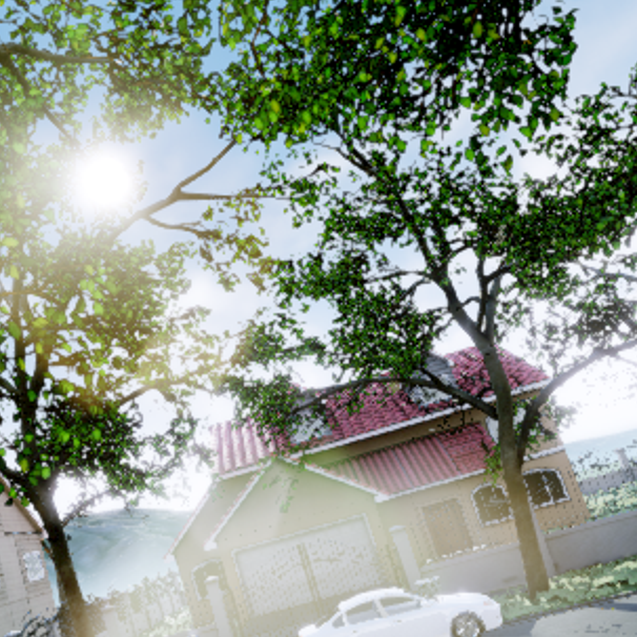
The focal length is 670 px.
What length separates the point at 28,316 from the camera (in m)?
6.69

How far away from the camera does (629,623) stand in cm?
1321

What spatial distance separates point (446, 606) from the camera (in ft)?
48.6

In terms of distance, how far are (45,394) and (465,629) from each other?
37.4 feet

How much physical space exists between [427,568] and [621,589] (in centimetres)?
531

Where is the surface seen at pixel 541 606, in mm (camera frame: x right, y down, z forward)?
(5187, 6871, 16191)

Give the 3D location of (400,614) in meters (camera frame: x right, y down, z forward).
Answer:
(1.80, 6.63, 14.72)

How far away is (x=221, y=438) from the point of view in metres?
34.3

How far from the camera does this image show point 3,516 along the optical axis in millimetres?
28314

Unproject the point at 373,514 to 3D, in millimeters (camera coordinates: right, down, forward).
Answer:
(1915, 7193, 24482)

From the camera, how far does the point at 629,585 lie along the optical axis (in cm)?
1666

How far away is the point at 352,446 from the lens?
31.1 meters

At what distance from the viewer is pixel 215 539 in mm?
24055

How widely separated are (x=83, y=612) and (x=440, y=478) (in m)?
16.4

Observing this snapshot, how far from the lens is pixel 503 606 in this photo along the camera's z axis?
17365mm

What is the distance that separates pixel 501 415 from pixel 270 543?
10229mm

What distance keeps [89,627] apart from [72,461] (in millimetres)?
5710
